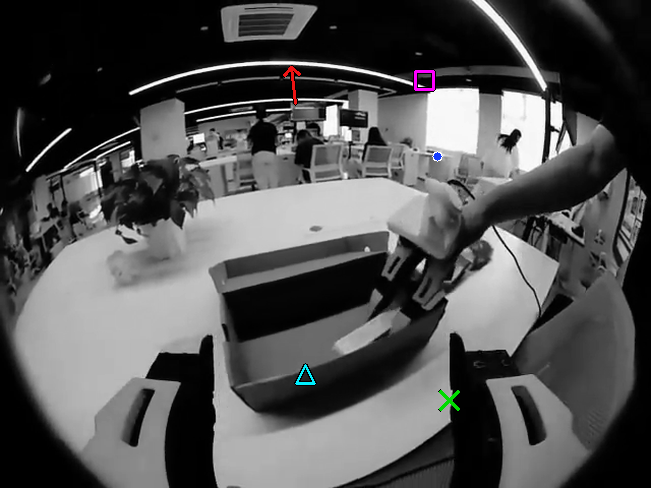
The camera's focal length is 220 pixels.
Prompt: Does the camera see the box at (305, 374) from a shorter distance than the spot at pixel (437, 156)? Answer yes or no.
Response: yes

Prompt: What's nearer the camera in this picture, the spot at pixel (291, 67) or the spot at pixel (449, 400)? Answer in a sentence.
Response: Between the spot at pixel (291, 67) and the spot at pixel (449, 400), the one more in the foreground is the spot at pixel (449, 400).

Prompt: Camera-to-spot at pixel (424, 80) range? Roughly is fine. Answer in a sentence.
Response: The spot at pixel (424, 80) lies at roughly 14 feet from the camera.

